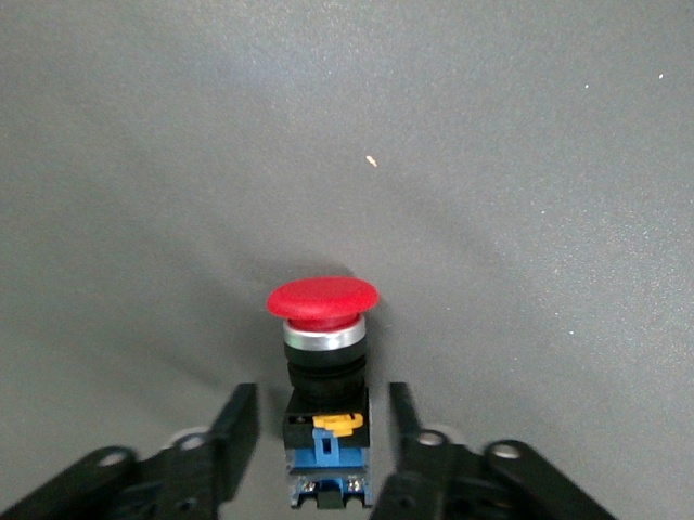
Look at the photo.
extra depth of the spot at pixel column 432, row 255 over the red-capped button located at column 322, row 302:
0.028m
camera range to the spot at pixel column 84, row 132:
0.159m
sensor-to-spot at pixel column 87, row 425 distance:
0.185m
camera-to-spot at pixel column 410, row 117 distance:
0.152m
